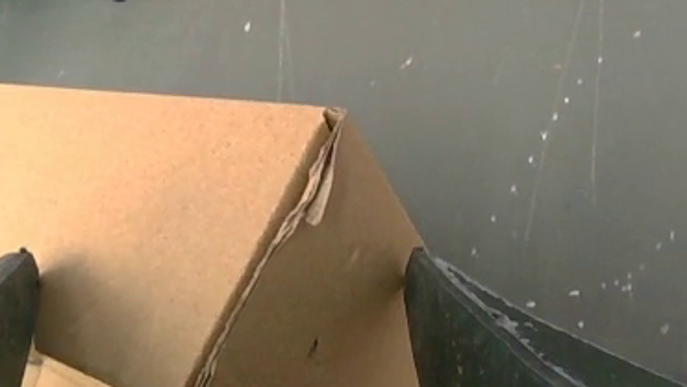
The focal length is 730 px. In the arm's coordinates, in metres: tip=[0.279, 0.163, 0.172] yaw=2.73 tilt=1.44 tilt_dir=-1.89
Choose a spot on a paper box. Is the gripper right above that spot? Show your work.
Paper box: at (224, 243)
Going straight down, the gripper lands at: (224, 269)
Error right in the image: about 0.016 m
Error up in the image: about -0.006 m (as if seen from straight overhead; perspective puts the point's pixel above the landing spot)
Image right, in the arm's axes = (cos(yaw), sin(yaw)) = (cos(2.73), sin(2.73)) = (-0.916, 0.400)
Image up, in the arm's axes = (-sin(yaw), cos(yaw)) = (-0.400, -0.916)
Move = error right * image right + error up * image up = 0.016 * (-0.916, 0.400) + (-0.006) * (-0.400, -0.916) = (-0.012, 0.012) m
Target = tip + move = (0.279, 0.163) + (-0.012, 0.012) = (0.267, 0.175) m
Distance to move = sqrt((-0.012)^2 + 0.012^2) = 0.017 m
Lined up (within 0.02 m)? 0.017 < 0.02, so yes
